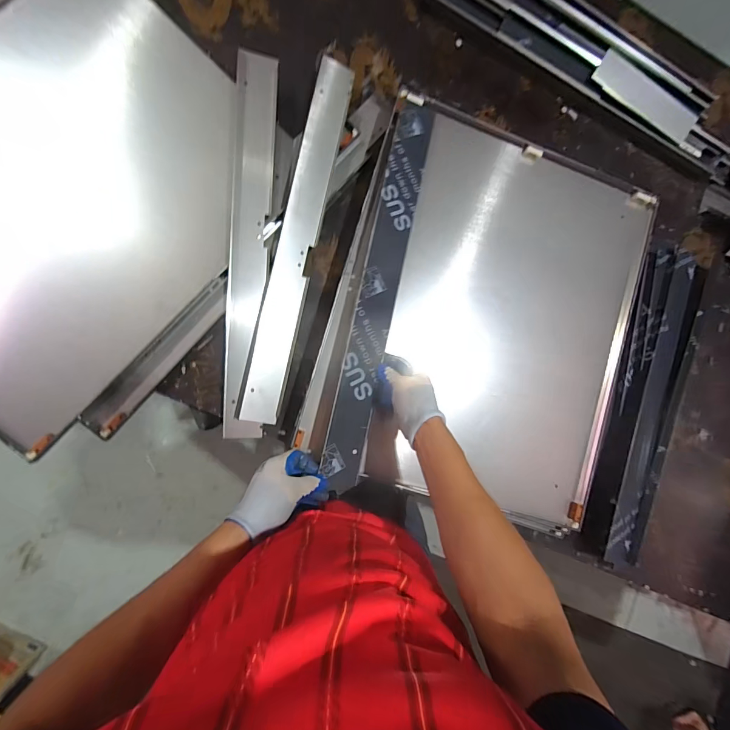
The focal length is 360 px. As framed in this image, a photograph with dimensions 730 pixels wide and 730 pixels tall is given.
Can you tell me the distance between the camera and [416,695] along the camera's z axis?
0.787 ft

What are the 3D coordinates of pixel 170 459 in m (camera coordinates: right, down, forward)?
(-0.707, 0.343, 1.321)

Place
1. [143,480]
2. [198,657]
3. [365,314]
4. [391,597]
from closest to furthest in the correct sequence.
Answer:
[198,657] < [391,597] < [365,314] < [143,480]

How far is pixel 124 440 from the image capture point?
1272mm

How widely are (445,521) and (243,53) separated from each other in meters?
0.80

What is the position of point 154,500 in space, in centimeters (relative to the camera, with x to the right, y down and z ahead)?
(-75.3, 48.5, 130.1)

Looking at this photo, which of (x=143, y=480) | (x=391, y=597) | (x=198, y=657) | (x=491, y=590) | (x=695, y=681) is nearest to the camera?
(x=198, y=657)

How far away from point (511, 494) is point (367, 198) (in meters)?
0.66

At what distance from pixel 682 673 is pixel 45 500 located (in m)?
2.51

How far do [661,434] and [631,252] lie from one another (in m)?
0.38

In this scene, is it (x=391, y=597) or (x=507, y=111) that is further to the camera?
(x=507, y=111)

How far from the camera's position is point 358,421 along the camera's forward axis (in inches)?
23.57

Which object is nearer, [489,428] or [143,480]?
[489,428]

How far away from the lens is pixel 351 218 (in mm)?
709

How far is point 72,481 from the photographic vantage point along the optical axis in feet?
4.12

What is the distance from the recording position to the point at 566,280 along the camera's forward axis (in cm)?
76.9

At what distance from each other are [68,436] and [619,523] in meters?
1.58

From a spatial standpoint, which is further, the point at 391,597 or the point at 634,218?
the point at 634,218

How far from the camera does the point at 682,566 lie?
82.0cm

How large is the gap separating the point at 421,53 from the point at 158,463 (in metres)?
1.43

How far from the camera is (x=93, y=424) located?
62.0 cm

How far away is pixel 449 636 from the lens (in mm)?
329

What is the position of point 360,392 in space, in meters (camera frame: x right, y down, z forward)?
(-0.008, 0.046, 0.601)
